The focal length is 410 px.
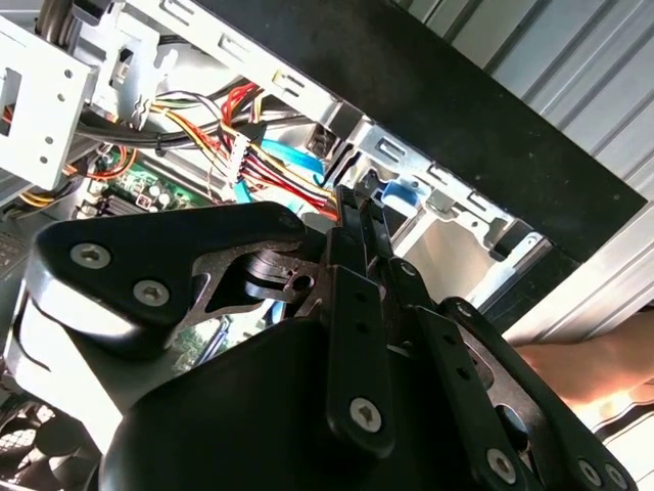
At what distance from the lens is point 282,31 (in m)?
0.137

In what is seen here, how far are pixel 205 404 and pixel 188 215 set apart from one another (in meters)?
0.047

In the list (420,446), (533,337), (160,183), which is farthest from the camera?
(533,337)

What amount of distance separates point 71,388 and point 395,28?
0.137 meters

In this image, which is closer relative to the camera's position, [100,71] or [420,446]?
[420,446]

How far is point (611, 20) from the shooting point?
29.3 centimetres

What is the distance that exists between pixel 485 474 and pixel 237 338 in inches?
15.06

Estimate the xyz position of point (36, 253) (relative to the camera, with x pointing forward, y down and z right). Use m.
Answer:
(0.067, 0.002, -0.049)

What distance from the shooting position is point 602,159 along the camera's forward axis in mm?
346

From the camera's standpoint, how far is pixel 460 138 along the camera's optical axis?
0.156 m

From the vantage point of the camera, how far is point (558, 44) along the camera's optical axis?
300 millimetres

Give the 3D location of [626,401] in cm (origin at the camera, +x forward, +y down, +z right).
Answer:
(45.0, 17.8, 33.9)

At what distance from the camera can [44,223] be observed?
0.353 metres

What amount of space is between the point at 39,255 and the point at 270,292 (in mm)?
58

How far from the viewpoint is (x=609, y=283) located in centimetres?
41.0

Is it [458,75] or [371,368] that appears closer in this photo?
[371,368]

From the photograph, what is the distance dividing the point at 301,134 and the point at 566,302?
12.82 inches

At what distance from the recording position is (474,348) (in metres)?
0.113

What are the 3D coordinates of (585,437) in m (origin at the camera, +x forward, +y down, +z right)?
(0.090, 0.043, 0.058)

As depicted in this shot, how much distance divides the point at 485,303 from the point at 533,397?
0.107 metres

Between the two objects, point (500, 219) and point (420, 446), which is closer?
point (420, 446)

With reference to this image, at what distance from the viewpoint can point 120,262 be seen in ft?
0.242

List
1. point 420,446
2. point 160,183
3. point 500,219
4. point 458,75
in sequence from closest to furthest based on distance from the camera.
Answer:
point 420,446, point 458,75, point 500,219, point 160,183
